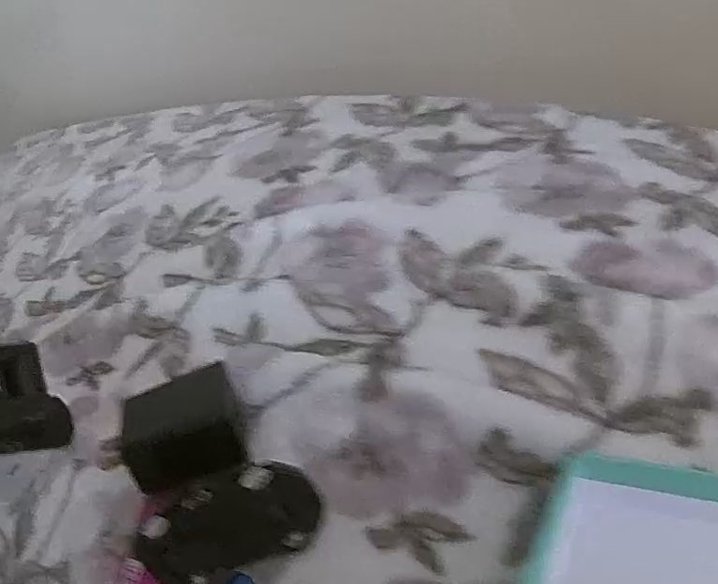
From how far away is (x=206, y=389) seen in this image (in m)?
0.225

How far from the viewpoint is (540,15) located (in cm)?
36.4

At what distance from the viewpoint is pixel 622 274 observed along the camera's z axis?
0.810 feet

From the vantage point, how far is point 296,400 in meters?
0.241

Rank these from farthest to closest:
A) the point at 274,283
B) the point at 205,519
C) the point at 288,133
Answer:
the point at 288,133 > the point at 274,283 > the point at 205,519

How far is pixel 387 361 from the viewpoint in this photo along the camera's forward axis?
24.6cm

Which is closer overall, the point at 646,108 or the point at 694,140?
the point at 694,140

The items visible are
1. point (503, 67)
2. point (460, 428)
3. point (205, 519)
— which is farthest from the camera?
point (503, 67)

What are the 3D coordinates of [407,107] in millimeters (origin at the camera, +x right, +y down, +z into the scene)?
(30, -137, 415)

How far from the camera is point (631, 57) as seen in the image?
348 mm

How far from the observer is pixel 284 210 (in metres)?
0.357

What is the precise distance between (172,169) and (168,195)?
42mm

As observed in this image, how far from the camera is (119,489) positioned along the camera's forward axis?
0.786ft

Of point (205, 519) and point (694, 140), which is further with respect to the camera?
point (694, 140)

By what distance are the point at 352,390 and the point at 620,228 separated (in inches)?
6.14

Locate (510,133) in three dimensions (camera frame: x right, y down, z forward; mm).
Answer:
(93, -106, 359)

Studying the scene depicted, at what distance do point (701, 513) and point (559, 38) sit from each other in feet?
1.096

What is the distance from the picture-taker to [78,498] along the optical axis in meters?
0.243

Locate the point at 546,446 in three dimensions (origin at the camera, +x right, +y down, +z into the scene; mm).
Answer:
(65, 54, 190)

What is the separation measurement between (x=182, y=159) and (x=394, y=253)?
257mm

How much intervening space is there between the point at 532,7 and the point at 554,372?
281 millimetres

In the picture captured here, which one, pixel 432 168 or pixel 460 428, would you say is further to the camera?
pixel 432 168

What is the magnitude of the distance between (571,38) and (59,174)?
50.0cm
